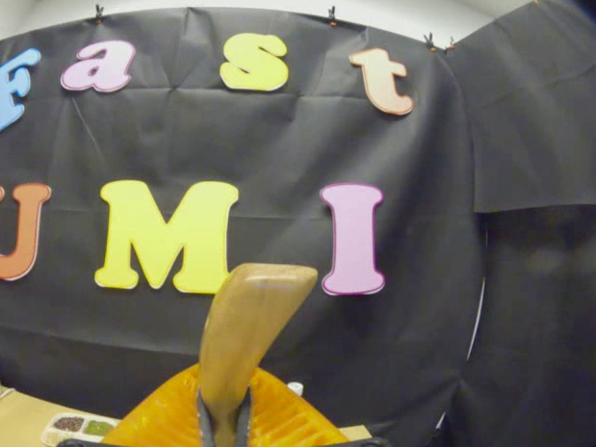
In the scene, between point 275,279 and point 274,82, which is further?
point 274,82

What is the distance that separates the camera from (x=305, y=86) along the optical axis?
810 millimetres

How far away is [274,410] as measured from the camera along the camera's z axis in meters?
0.09

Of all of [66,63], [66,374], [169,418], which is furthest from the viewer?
[66,63]

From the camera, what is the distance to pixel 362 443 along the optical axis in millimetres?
64

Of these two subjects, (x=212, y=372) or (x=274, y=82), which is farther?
(x=274, y=82)

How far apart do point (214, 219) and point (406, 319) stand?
60.3cm

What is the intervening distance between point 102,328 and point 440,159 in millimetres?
1068

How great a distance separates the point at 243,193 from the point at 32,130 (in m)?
0.65

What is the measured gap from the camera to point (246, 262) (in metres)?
0.73

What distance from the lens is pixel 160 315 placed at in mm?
659

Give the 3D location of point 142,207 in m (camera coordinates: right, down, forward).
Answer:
(-0.376, -0.049, 0.683)

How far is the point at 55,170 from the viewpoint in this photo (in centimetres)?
61.3

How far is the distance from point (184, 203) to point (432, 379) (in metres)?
0.94

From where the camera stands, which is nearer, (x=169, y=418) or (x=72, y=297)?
(x=169, y=418)

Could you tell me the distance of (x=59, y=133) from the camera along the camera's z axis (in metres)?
0.62

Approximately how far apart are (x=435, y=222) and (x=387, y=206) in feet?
0.54

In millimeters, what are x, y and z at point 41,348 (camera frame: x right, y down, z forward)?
(-650, 374, 534)

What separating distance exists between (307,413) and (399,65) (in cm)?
107.5

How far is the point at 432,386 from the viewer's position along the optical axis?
790mm

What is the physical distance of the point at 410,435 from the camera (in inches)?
30.66

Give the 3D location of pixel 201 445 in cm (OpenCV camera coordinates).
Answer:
(-2.3, 7.3, 6.4)

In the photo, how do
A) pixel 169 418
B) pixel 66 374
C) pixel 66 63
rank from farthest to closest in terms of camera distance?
pixel 66 63 > pixel 66 374 > pixel 169 418
